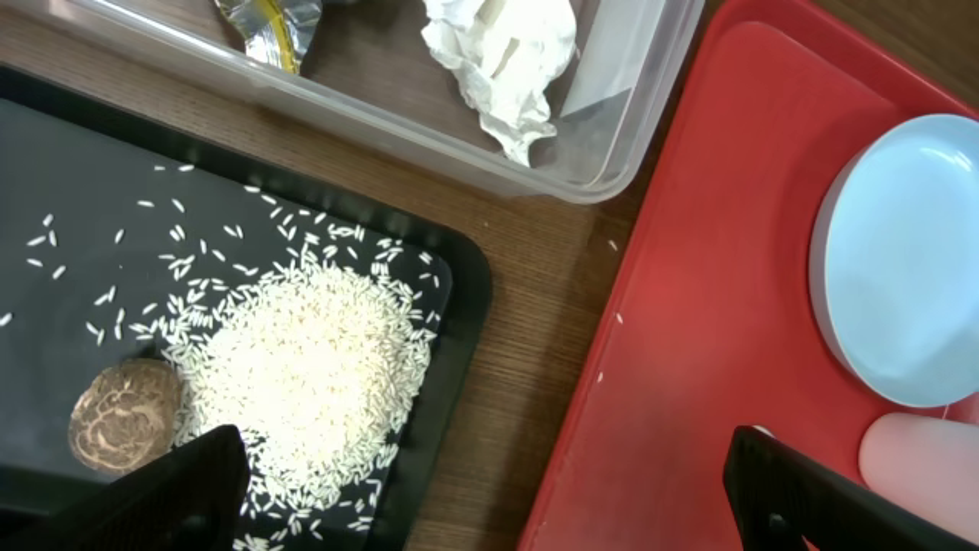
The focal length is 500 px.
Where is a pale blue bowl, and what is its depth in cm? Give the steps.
Location: (895, 236)
Edges: (894, 129), (894, 401)
Apparent size = 401 − 129 = 272 px
Physical size ≈ 17.2 cm
Distance = focal length × physical size ÷ apparent size = 500 × 17.2 ÷ 272 = 31.6 cm
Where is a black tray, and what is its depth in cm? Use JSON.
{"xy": [94, 205], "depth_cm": 21.1}
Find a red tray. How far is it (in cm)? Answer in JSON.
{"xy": [712, 360], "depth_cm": 29.6}
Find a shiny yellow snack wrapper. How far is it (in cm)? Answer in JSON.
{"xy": [273, 23], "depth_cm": 20.7}
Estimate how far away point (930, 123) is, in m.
0.31
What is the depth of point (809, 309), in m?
0.31
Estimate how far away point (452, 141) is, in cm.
15.2
